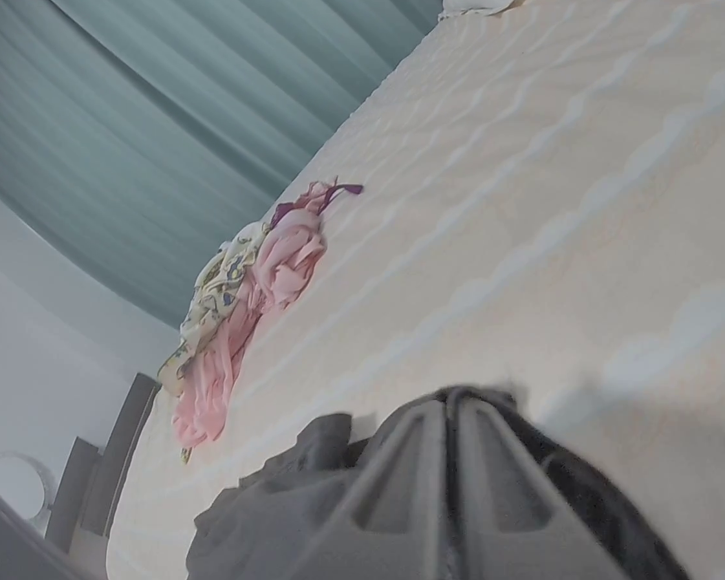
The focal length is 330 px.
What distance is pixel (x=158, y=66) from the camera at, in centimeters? About 133.1 centimeters from the camera.
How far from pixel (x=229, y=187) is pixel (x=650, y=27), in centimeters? About 193.0 centimeters.
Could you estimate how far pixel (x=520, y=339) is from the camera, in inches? Somewhere near 5.4 inches.
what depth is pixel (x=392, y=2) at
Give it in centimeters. That's 107.8 centimeters.
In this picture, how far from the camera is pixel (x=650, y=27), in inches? Approximately 5.0 inches.
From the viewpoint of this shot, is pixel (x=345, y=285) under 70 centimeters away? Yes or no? Yes
